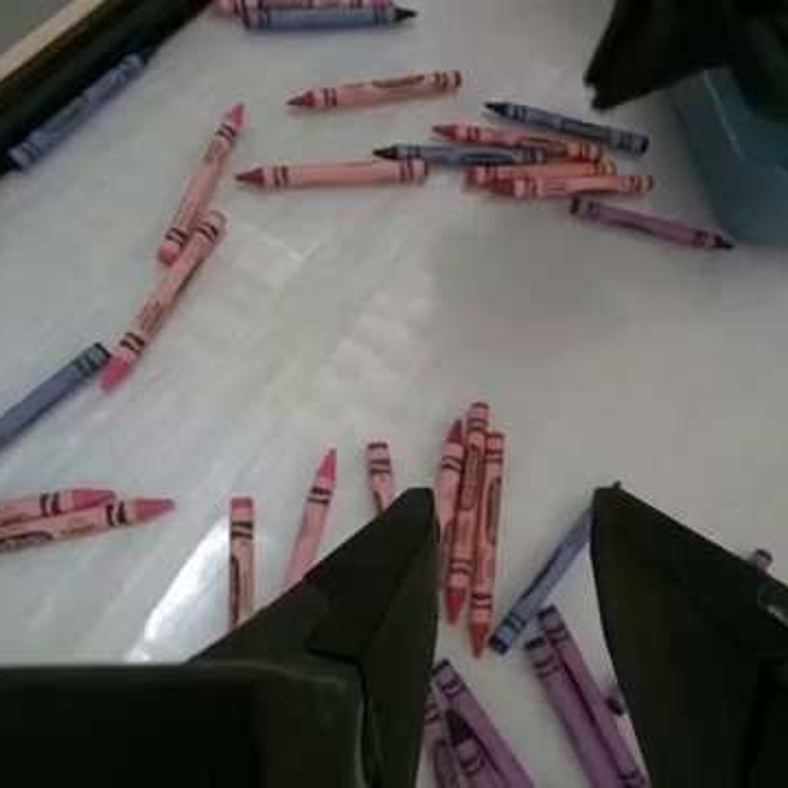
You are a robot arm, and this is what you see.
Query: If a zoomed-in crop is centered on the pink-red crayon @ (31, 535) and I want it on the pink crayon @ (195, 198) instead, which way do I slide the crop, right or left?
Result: right
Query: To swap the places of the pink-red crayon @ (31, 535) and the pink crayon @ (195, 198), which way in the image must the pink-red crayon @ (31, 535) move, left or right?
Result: right
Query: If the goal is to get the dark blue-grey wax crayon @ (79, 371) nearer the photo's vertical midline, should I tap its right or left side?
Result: left
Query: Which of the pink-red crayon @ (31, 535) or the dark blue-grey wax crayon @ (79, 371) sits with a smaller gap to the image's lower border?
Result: the pink-red crayon
